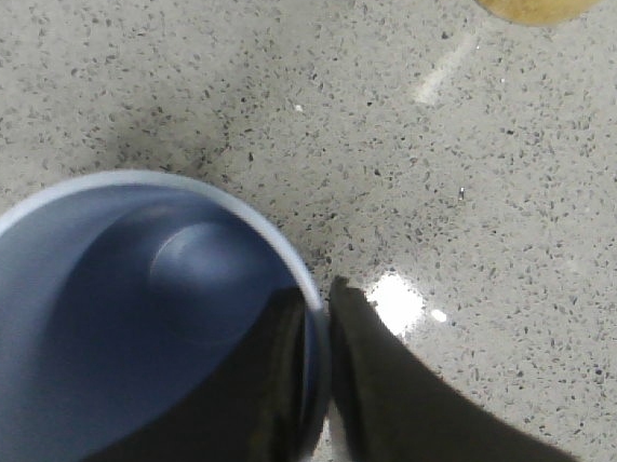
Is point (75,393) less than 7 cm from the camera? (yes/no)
no

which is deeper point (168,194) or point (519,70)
point (519,70)

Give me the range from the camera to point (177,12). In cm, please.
21.5

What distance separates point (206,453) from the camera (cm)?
6.3

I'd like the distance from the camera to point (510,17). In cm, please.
22.4

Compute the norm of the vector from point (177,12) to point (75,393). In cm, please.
15.1

